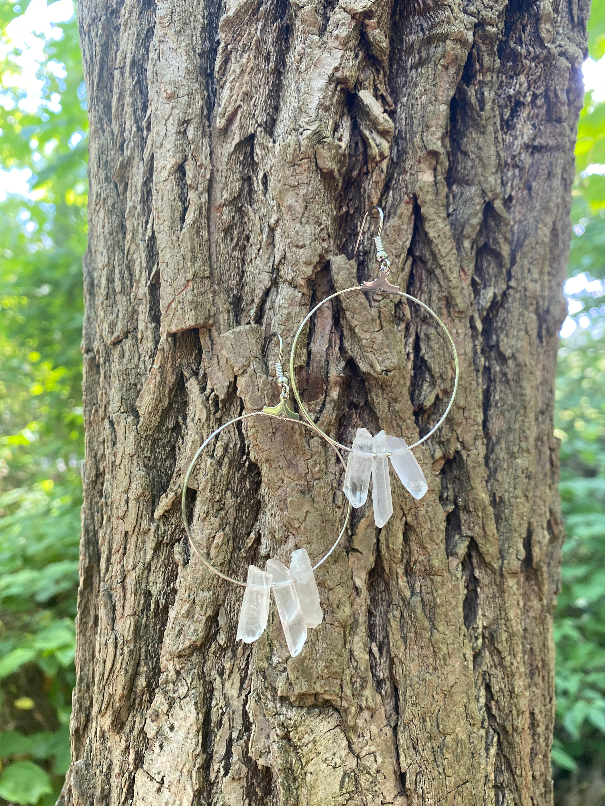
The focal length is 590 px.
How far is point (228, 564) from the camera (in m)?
0.19
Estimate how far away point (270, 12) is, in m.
0.20
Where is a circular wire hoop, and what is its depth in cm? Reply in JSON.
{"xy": [193, 464], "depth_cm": 19.2}
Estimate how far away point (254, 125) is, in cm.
19.7
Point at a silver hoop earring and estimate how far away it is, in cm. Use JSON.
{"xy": [277, 575], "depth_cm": 18.0}
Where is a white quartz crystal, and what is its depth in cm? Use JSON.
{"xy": [288, 606], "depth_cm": 17.7}
